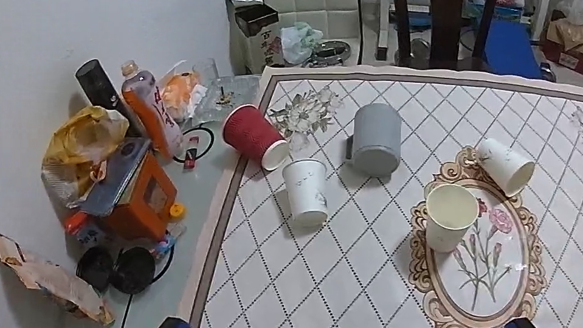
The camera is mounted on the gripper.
Q1. If a visual-servo error is the red ribbed cup at 255,136's pixel position minus the white paper cup at 507,165's, does the x part of that error point left or right?
A1. Left.

Q2. If the image were rotated 90 degrees counterclockwise, would the grey mug be below or above the red ribbed cup at 255,136?
A2. Above.

Q3. Would moving the grey mug leftward in the camera view bring it horizontally closer to the white paper cup at 507,165?
A3. No.

